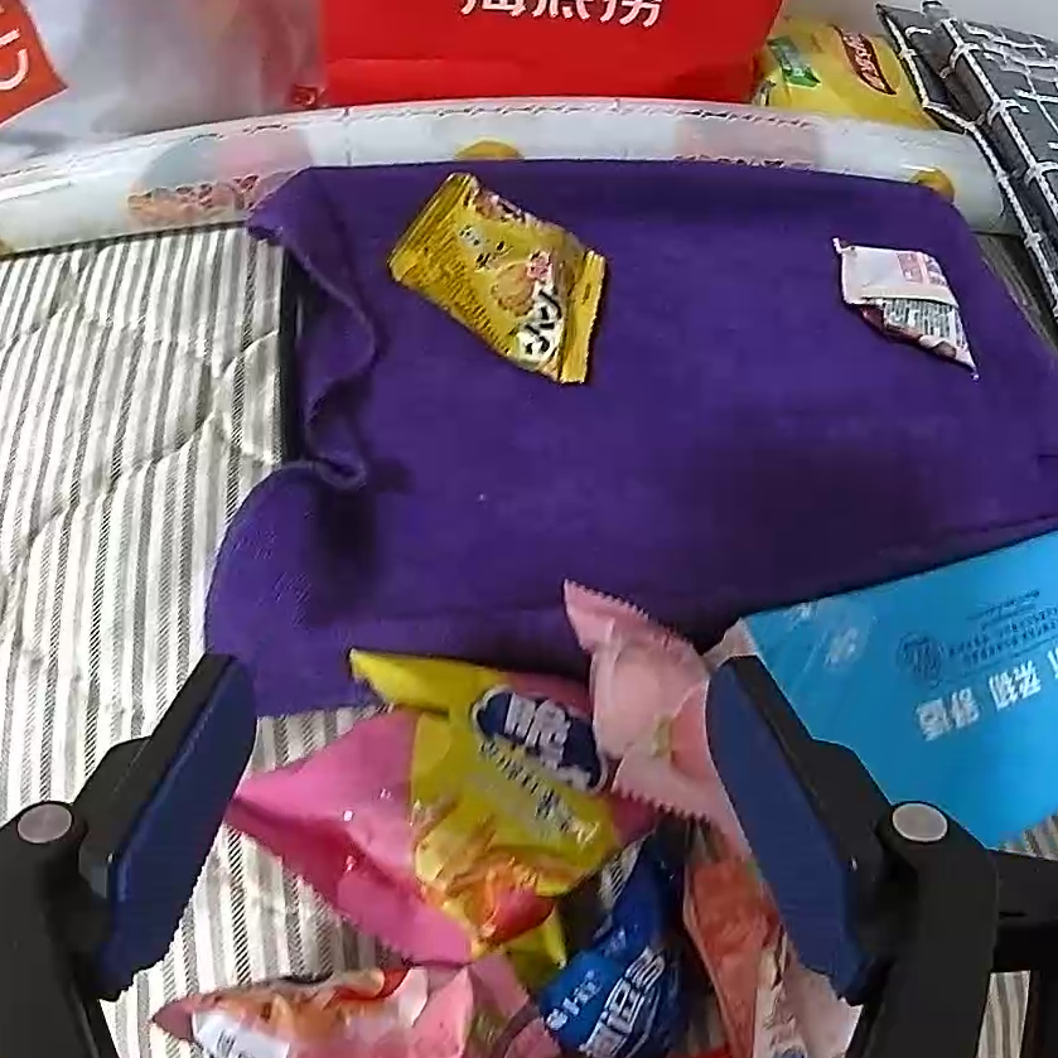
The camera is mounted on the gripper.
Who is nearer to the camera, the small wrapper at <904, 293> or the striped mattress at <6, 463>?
striped mattress
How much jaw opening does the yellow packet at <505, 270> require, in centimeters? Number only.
5.1
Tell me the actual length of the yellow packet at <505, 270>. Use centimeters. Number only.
8.2
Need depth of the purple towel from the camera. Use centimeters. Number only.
28.5
